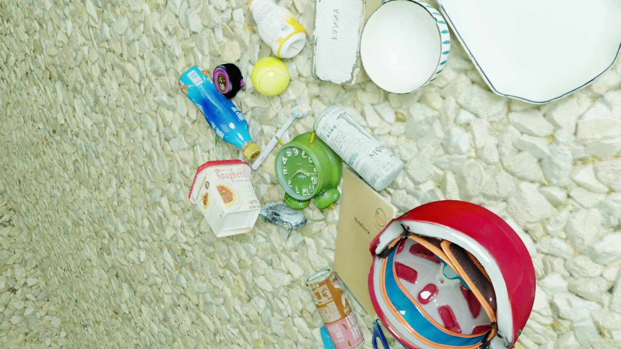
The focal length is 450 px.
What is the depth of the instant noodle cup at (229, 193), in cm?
87.1
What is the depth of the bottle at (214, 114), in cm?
86.4
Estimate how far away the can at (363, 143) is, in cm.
68.4
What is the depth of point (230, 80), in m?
0.822
